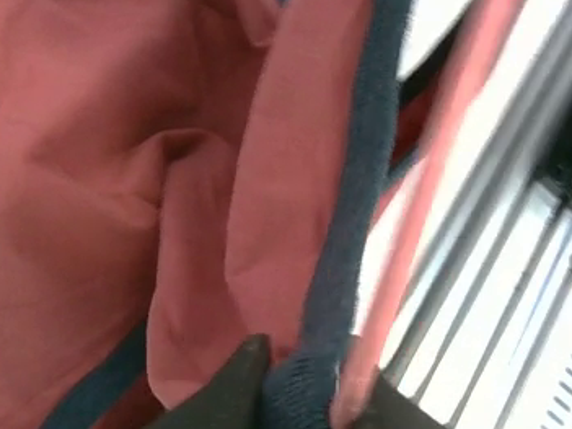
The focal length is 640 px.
[request] How far away from the viewer does the point at (x=154, y=88) sit?
[reply] Approx. 29.0 centimetres.
[request] How far would I have to move to get from the point at (x=116, y=341) to the point at (x=308, y=393) in a straight line?
[reply] Approx. 16.4 centimetres.
[request] Say the depth of the point at (x=116, y=341).
[reply] Approx. 25.4 centimetres.
[request] the point at (x=468, y=369) or the point at (x=264, y=30) nearer to camera
[reply] The point at (x=264, y=30).
[request] What's the z-distance of the point at (x=83, y=204) from the camera?
[reply] Approx. 23.3 centimetres.
[request] Can you tell how far the point at (x=308, y=393) is from the camera?
[reply] Approx. 10.8 centimetres.
